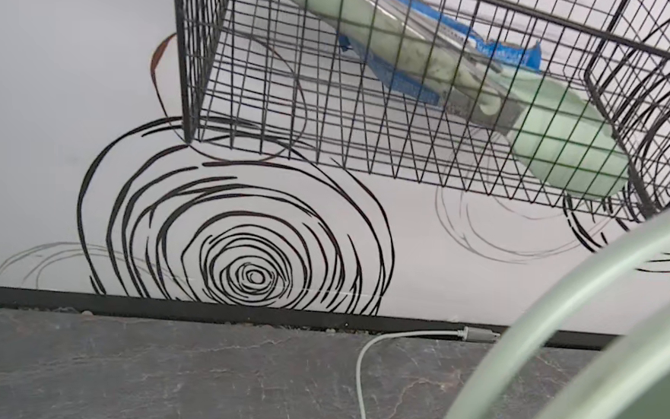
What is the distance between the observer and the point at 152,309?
1.896 ft

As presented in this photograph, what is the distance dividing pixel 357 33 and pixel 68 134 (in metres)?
0.357

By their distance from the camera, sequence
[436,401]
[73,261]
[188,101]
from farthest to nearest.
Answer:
[73,261]
[436,401]
[188,101]

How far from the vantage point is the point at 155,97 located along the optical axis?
47.2 cm

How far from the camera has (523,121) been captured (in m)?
0.242

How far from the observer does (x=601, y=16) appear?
376 millimetres

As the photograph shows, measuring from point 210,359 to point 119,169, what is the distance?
183mm

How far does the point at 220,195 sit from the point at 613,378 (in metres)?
0.494

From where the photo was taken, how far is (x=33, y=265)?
1.871ft

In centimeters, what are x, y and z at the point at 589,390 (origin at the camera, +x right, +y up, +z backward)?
(3.1, -2.0, -5.5)

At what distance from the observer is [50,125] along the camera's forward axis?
1.604ft

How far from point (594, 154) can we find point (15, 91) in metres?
0.441

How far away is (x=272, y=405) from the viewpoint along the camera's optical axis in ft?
1.595

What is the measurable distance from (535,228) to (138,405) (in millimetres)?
430

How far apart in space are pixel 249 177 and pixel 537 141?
320mm

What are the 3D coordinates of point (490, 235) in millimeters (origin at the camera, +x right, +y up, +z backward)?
(172, -27, -545)

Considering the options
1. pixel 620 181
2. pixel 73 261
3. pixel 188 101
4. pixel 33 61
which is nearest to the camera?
pixel 188 101

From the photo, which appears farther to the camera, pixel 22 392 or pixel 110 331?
pixel 110 331

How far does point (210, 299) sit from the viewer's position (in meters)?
0.598

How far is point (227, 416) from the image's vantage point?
475 millimetres

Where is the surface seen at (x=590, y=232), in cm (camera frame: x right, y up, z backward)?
(28.6, -2.3, -53.8)

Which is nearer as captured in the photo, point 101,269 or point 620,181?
point 620,181

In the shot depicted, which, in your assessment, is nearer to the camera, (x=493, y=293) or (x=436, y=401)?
(x=436, y=401)
